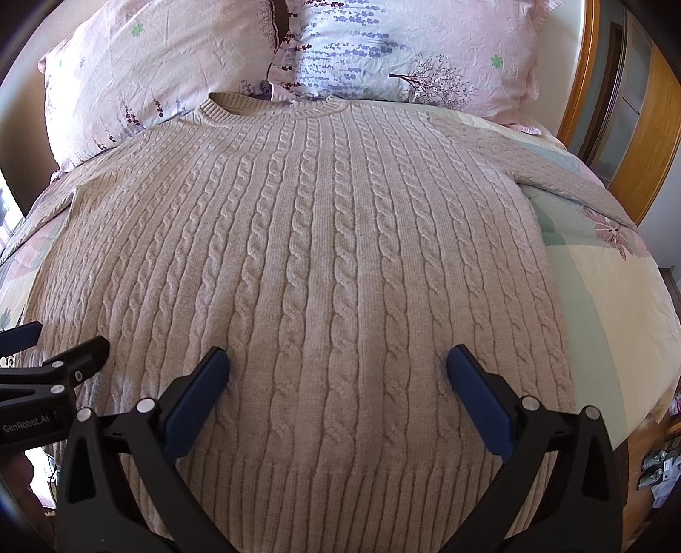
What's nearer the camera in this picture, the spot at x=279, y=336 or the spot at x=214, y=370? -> The spot at x=214, y=370.
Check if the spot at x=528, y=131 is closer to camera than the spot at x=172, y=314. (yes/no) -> No.
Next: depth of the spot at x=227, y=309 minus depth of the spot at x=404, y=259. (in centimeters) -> -2.1cm.
